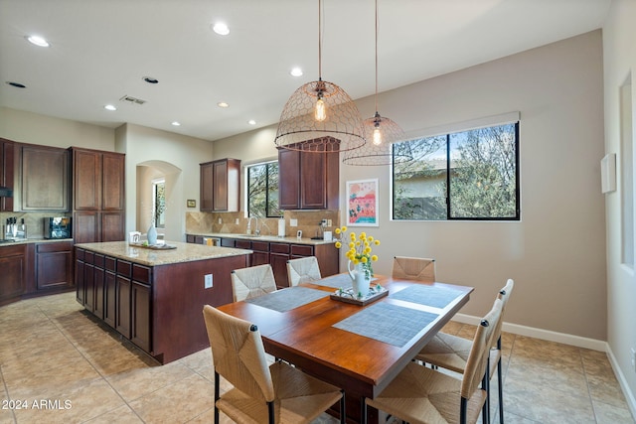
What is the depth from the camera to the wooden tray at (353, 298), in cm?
193.1
